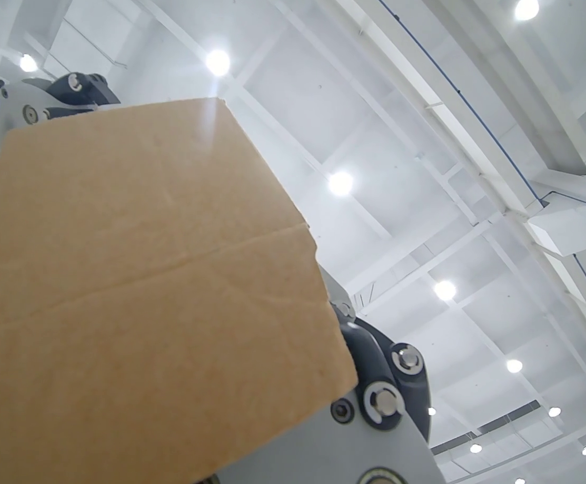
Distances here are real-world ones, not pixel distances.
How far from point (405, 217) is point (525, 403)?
20.957 feet

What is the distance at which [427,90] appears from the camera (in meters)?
4.23

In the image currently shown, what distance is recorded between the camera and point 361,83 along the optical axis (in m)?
5.49

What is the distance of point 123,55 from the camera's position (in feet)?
18.90

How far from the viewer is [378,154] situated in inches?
232.64

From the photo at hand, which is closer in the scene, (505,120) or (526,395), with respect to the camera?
(505,120)

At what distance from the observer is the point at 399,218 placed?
20.472ft

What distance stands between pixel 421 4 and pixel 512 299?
6637 millimetres

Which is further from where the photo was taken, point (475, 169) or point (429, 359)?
point (429, 359)

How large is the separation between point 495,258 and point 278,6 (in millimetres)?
7552

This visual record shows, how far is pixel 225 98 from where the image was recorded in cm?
623.2

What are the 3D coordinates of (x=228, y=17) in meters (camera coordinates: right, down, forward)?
(-1.493, -5.237, 5.440)

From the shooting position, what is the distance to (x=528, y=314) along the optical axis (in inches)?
234.36

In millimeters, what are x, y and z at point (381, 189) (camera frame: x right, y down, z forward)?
(2177, -1273, 6147)

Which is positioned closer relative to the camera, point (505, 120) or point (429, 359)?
point (505, 120)

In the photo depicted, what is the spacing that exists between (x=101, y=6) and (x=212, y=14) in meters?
2.70

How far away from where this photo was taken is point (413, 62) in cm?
395.0

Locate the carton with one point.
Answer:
(143, 293)
